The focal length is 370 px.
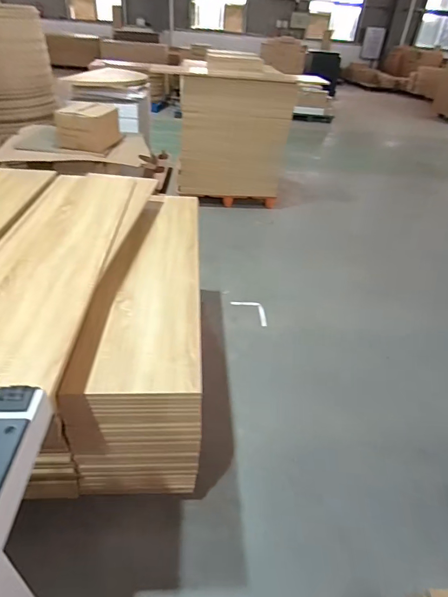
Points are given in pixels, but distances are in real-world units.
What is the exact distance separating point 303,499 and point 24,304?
1093 millimetres

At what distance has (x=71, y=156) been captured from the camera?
92.49 inches

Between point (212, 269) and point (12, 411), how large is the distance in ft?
6.36

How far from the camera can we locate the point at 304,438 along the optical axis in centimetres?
137.0

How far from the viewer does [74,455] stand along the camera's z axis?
1.05 m

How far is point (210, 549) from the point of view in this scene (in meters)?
1.18

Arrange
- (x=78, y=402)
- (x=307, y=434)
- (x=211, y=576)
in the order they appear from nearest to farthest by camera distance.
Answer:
(x=78, y=402), (x=211, y=576), (x=307, y=434)

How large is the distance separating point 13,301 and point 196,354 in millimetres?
518

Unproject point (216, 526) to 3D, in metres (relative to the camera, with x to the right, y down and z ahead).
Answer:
(-0.024, 0.739, 1.208)

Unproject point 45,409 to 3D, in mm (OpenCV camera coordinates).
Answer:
(-284, 177, 595)

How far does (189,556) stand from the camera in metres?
1.17

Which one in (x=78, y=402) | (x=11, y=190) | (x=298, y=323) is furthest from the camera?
(x=298, y=323)

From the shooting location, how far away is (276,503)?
1.31 m

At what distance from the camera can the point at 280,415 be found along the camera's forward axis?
1.46 m

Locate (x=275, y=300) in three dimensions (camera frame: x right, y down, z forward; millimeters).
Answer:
(304, 14, 2219)

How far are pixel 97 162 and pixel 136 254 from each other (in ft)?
4.22

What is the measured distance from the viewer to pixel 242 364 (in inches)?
70.08

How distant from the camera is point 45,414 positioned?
59.0 cm

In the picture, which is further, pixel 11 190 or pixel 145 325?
pixel 11 190

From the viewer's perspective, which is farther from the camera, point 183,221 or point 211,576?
point 183,221

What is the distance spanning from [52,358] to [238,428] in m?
0.89

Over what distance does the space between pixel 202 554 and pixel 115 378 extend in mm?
650
